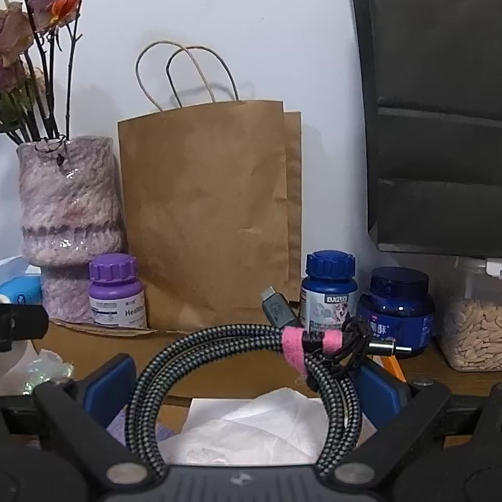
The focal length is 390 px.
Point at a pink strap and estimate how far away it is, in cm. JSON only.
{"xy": [292, 335], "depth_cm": 14.5}
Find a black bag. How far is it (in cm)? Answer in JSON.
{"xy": [488, 136], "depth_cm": 27.5}
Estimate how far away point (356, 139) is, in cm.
40.8
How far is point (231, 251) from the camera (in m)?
0.39
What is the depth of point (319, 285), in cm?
40.2
